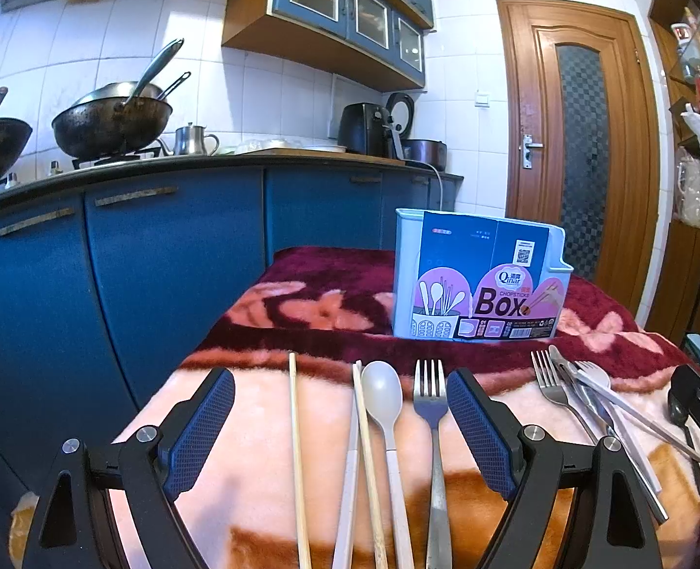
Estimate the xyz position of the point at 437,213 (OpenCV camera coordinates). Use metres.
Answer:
(0.072, -0.059, 0.236)

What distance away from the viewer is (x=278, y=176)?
636 millimetres

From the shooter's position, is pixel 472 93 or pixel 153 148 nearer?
pixel 153 148

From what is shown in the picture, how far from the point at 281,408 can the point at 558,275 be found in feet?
0.90

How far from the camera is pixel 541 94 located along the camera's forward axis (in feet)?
3.49

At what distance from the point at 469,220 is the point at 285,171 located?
525 mm

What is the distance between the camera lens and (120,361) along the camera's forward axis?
42.8 centimetres

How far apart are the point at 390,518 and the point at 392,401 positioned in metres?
0.08

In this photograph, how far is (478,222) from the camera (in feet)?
0.76

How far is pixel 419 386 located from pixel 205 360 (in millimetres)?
172

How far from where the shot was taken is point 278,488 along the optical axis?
0.411ft

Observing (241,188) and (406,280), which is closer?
(406,280)

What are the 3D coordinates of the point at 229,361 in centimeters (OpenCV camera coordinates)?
(-9.9, 6.3, 22.9)

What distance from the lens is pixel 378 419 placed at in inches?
6.65

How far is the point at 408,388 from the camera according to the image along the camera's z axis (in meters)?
0.20

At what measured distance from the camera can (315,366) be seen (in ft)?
0.75

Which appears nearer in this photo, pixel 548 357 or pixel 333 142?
pixel 548 357

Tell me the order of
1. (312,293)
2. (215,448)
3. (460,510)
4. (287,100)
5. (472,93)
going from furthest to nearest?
1. (472,93)
2. (287,100)
3. (312,293)
4. (215,448)
5. (460,510)

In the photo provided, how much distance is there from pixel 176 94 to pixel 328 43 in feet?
2.01

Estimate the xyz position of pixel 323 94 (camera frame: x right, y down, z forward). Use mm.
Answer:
(-126, -936, 1275)

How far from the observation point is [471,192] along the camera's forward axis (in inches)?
58.88

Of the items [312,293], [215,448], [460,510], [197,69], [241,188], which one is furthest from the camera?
[197,69]

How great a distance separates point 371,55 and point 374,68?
160 mm
